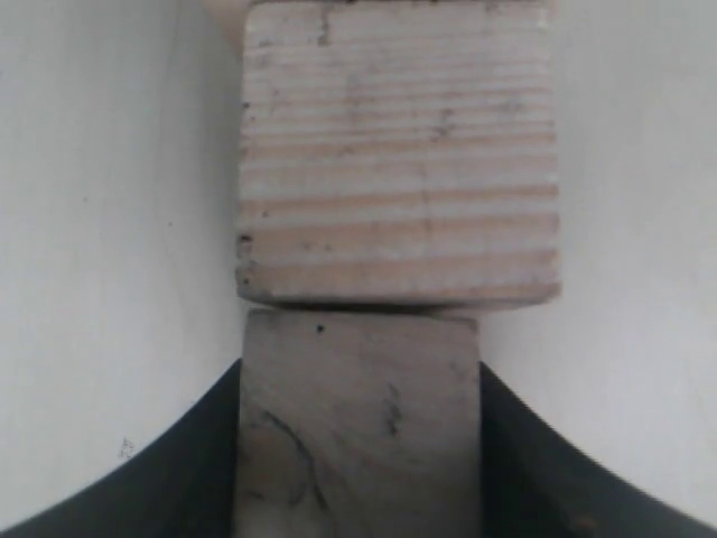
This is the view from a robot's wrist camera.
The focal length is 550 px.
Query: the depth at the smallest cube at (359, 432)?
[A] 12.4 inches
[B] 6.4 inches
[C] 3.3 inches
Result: C
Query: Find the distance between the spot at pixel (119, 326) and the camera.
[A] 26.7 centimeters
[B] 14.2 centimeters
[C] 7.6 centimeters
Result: B
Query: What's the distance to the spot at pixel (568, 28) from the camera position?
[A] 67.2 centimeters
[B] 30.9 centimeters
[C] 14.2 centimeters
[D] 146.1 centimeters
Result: C
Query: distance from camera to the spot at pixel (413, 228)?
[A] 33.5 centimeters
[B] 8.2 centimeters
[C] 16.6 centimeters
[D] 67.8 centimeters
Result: B
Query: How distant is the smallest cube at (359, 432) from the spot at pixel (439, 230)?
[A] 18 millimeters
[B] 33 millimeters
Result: B
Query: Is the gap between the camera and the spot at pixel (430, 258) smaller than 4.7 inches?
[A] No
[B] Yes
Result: B
